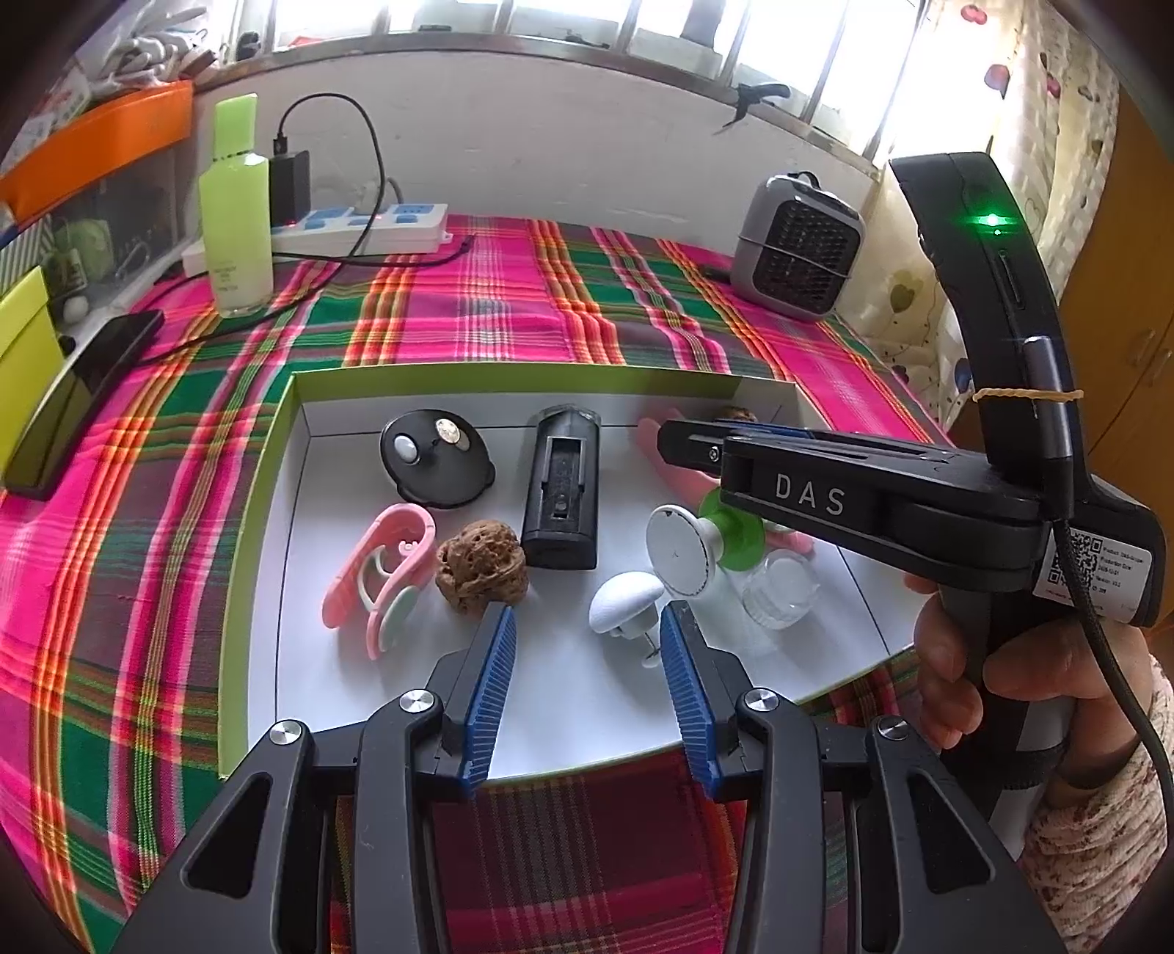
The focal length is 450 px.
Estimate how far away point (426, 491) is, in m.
0.146
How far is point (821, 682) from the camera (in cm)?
14.8
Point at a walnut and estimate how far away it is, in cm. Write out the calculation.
Position in the image: (483, 561)
Opposite edges: (436, 580), (524, 554)
Apparent span = sqrt((524 - 436)**2 + (580 - 554)**2) = 92 px
Actual span ~ 2.7 cm
Distance from the camera = focal length * actual span / apparent span = 450 * 2.7 / 92 = 13.2 cm
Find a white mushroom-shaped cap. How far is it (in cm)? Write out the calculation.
Position in the image: (625, 601)
Opposite edges: (619, 634), (632, 571)
Apparent span = sqrt((632 - 619)**2 + (634 - 571)**2) = 64 px
Actual span ~ 2.0 cm
Distance from the camera = focal length * actual span / apparent span = 450 * 2.0 / 64 = 14.1 cm
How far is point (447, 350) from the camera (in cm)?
22.7
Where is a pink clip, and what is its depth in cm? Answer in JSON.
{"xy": [405, 528], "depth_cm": 14.0}
